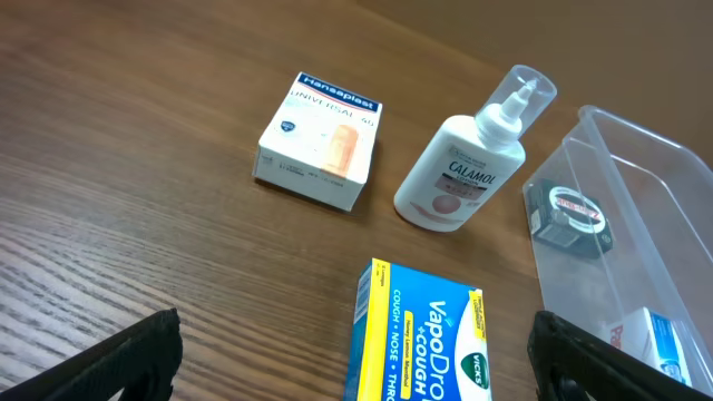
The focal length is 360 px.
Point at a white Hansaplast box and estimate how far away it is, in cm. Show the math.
Location: (315, 146)
Opposite edges: (270, 121), (370, 160)
Span in the image = √((370 − 270)² + (160 − 121)²) = 107 px
Real span ≈ 7.8 cm
Depth = focal length × real span ÷ span in the image = 360 × 7.8 ÷ 107 = 26.2 cm
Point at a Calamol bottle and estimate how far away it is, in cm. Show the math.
Location: (471, 157)
Opposite edges: (409, 220), (546, 77)
Span in the image = √((546 − 409)² + (220 − 77)²) = 198 px
Real span ≈ 14.0 cm
Depth = focal length × real span ÷ span in the image = 360 × 14.0 ÷ 198 = 25.5 cm
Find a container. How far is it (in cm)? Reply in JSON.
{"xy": [637, 178], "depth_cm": 35.3}
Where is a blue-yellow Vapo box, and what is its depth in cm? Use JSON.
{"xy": [419, 344], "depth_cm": 20.3}
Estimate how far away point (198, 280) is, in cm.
21.5
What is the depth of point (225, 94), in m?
0.326
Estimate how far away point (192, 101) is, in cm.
30.7
